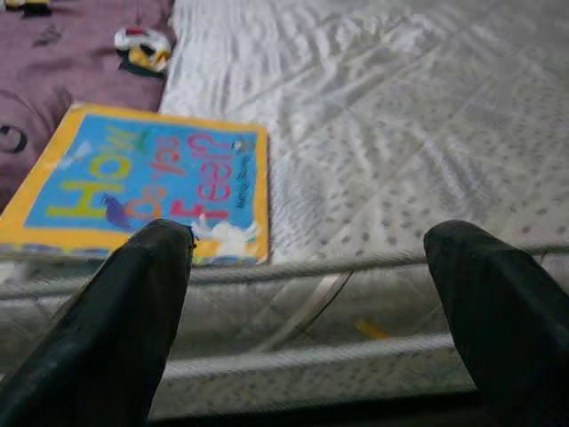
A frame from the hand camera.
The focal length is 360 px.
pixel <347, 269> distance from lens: 266 millimetres
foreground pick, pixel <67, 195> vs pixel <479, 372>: Pixel <479, 372>
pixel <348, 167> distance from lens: 342 millimetres
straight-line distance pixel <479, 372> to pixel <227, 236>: 216 millimetres
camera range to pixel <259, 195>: 308 millimetres
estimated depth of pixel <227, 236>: 276 millimetres
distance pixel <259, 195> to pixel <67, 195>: 147 millimetres
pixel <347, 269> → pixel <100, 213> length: 187 millimetres
